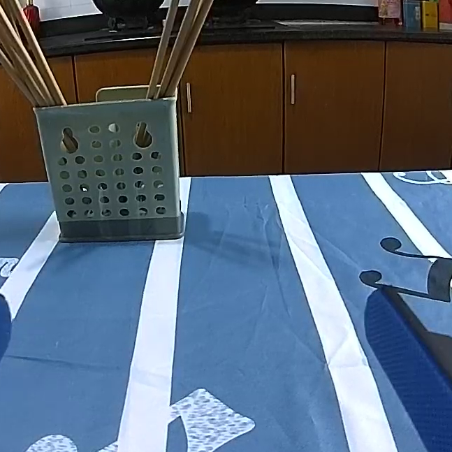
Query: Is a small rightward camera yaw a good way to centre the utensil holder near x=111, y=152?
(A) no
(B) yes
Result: A
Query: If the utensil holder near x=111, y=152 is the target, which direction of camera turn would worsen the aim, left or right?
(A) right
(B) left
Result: A
